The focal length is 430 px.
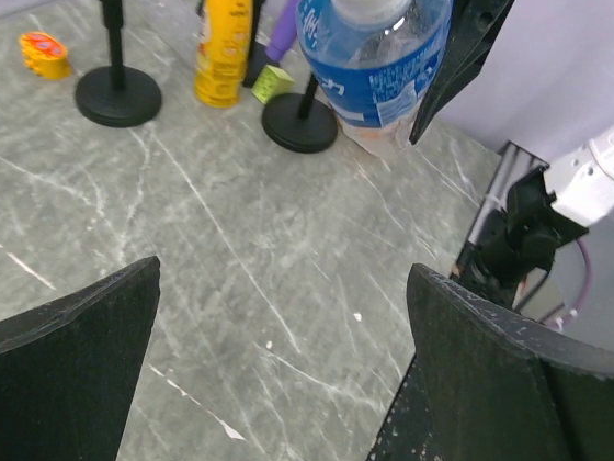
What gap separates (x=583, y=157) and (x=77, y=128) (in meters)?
0.567

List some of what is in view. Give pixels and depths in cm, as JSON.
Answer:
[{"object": "yellow bottle", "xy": [223, 31], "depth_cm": 51.3}]

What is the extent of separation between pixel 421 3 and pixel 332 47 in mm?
37

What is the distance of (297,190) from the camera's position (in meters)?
0.560

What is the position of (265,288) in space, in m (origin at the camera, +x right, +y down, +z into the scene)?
(-0.045, 0.062, 0.468)

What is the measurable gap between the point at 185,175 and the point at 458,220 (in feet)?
1.242

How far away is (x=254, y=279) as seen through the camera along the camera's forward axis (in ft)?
1.544

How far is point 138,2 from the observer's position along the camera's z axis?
697mm

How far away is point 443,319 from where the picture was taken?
11.1 centimetres

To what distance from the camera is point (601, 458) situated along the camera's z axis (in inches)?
2.31

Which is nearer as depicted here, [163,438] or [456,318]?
[456,318]

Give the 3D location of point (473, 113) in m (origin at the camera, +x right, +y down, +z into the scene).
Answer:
(0.291, -0.205, 0.749)

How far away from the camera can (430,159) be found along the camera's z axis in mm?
670

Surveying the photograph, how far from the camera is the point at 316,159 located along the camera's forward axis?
0.601 meters

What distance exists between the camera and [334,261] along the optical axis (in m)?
0.513

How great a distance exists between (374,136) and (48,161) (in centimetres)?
41.5

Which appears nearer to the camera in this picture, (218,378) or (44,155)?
(218,378)

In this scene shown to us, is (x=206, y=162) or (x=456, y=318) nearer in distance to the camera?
(x=456, y=318)
